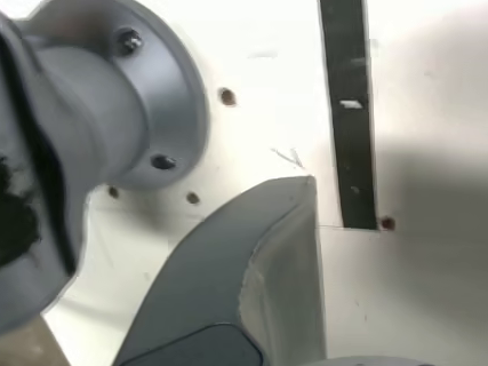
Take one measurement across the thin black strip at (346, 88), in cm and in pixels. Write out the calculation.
True size ≈ 1.8 cm
Edges: (329, 90), (368, 86)
Apparent size = √((368 − 329)² + (90 − 86)²) = 39 px
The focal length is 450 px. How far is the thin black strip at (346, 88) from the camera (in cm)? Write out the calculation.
Depth = focal length × true size ÷ apparent size = 450 × 1.8 ÷ 39 = 20.8 cm
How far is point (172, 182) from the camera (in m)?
0.249
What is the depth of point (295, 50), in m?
0.200
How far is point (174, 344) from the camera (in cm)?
7.2
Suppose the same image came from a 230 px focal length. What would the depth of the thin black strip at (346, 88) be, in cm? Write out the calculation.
Depth = focal length × true size ÷ apparent size = 230 × 1.8 ÷ 39 = 10.6 cm
